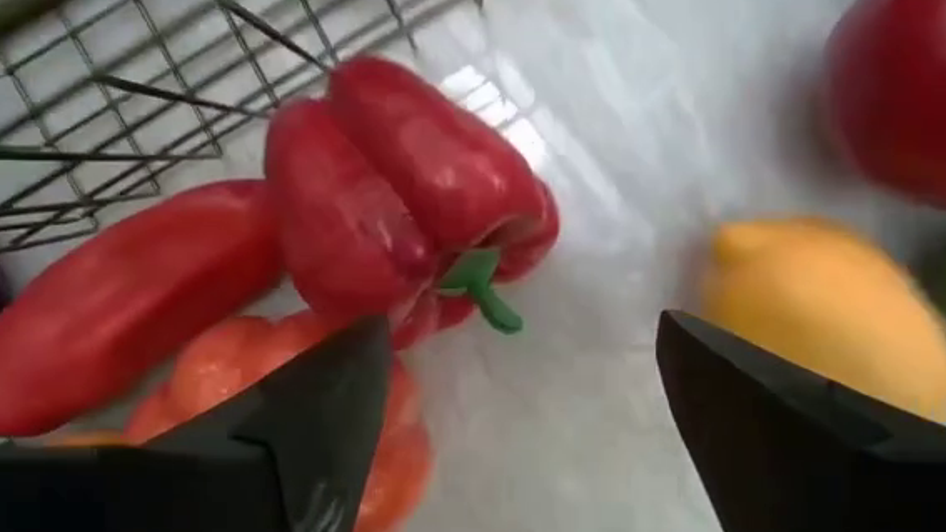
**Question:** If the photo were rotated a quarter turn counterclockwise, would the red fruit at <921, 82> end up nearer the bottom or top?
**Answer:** Top

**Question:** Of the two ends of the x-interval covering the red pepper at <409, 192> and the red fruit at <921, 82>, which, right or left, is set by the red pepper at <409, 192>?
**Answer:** Left

